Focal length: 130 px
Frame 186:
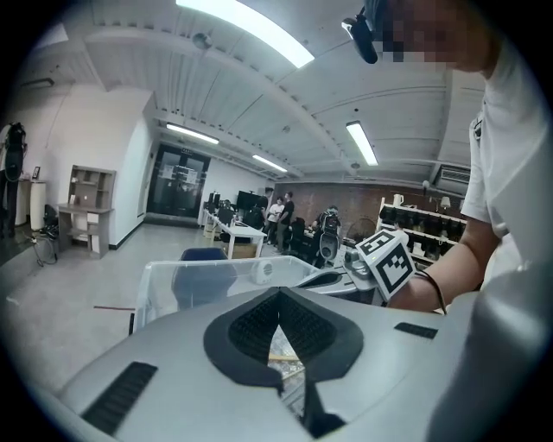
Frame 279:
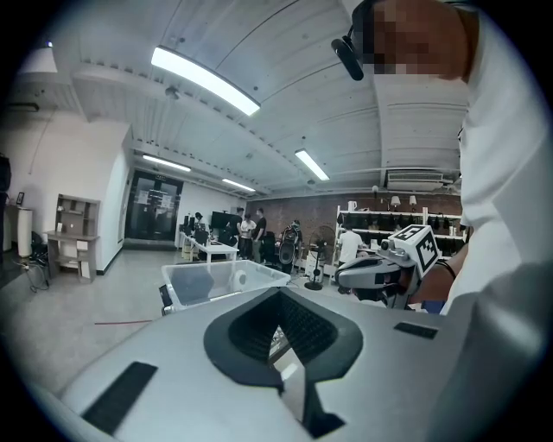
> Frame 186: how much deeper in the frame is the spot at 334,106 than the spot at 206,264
1.10m
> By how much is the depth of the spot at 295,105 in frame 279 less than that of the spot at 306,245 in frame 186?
2.12m
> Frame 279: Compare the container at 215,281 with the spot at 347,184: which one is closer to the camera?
the container at 215,281
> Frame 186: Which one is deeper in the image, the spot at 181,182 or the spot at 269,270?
the spot at 181,182
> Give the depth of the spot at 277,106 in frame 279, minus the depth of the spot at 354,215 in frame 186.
-1.83m
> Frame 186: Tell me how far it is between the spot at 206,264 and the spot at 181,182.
5.02m
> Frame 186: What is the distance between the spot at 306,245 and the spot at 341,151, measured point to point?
2.60m
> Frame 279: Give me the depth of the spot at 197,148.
2.65m
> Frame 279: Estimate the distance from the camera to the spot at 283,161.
2.90m
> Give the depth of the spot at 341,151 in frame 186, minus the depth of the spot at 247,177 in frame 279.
-1.72m
